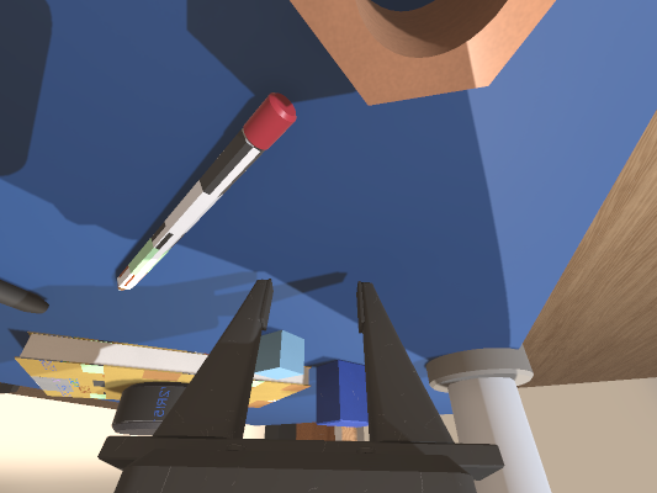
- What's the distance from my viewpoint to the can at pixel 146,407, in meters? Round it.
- about 0.24 m
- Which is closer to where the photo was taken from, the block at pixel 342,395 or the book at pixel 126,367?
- the book
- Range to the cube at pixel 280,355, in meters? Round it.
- about 0.20 m
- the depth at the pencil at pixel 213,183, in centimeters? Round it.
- about 9 cm
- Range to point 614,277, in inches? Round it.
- about 58 in
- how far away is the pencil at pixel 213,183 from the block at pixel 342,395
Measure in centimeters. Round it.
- about 23 cm
